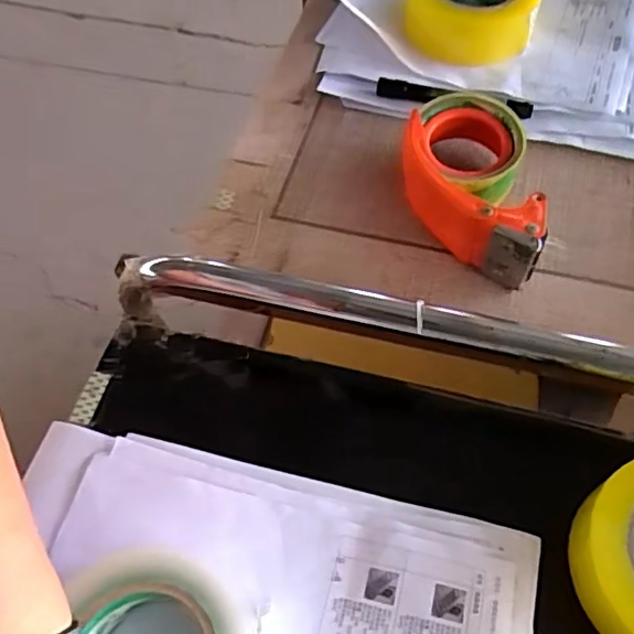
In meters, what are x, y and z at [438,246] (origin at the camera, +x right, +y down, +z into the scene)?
(0.093, -0.054, 0.473)

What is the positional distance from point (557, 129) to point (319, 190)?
0.213 m

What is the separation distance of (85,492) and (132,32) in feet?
6.118

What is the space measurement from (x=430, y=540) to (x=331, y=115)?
366 millimetres

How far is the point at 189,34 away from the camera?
192.2 centimetres

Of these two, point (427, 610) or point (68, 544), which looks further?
point (68, 544)

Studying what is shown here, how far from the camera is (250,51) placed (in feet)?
6.522

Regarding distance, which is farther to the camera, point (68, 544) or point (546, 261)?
point (546, 261)

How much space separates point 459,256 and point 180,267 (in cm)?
20.4

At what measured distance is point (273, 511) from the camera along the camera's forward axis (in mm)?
417

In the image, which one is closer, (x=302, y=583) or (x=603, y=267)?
(x=302, y=583)

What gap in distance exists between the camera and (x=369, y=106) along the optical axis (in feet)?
1.836

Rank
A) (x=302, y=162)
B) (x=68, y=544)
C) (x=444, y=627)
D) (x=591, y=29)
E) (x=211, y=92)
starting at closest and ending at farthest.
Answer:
(x=444, y=627) → (x=68, y=544) → (x=302, y=162) → (x=591, y=29) → (x=211, y=92)

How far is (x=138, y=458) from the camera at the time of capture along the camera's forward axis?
43.9cm

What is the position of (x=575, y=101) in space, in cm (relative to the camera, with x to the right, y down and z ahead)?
(22.7, -18.9, 54.0)

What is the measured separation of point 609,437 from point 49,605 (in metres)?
0.367

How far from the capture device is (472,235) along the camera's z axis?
44.1 cm

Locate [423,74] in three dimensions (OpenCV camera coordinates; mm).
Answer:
(97, -219, 558)

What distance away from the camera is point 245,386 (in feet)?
1.577

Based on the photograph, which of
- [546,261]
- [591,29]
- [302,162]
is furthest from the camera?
[591,29]

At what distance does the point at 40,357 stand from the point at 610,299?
56.99 inches

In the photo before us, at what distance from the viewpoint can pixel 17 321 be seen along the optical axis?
1546mm

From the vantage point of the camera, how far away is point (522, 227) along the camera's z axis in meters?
0.417
